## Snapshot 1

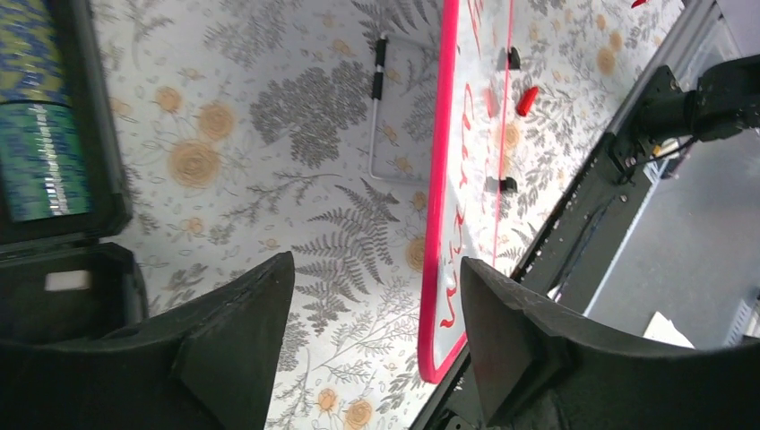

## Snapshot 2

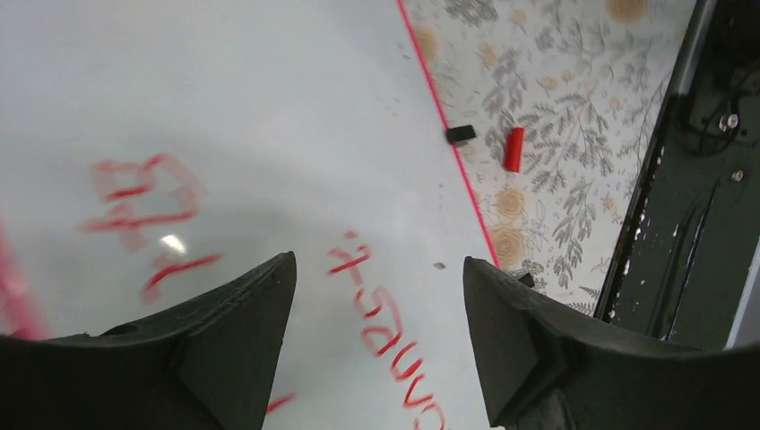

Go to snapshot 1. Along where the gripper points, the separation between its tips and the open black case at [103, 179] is ninety-nine millimetres.
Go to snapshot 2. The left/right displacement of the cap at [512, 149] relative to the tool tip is one hundred twenty-six millimetres right.
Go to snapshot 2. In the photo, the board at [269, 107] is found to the left of the gripper.
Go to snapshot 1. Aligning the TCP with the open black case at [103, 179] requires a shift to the left.
